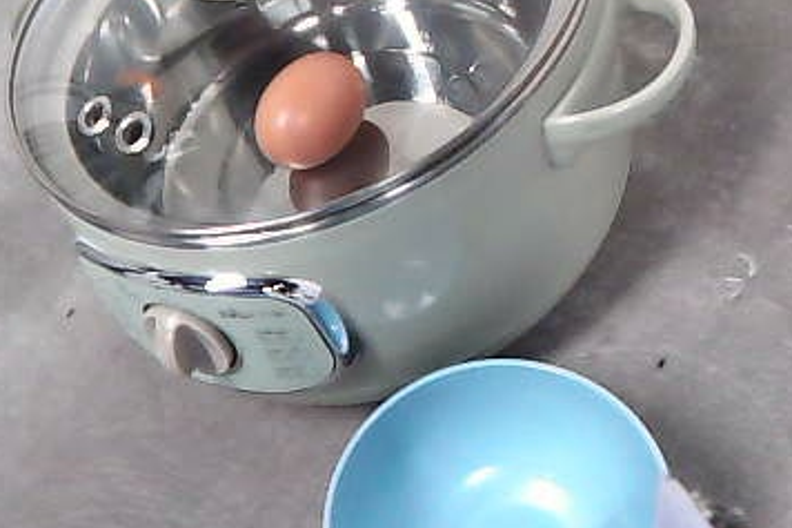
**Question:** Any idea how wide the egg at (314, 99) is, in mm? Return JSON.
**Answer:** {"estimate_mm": 53}

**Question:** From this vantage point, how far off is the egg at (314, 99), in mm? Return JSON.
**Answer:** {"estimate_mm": 429}

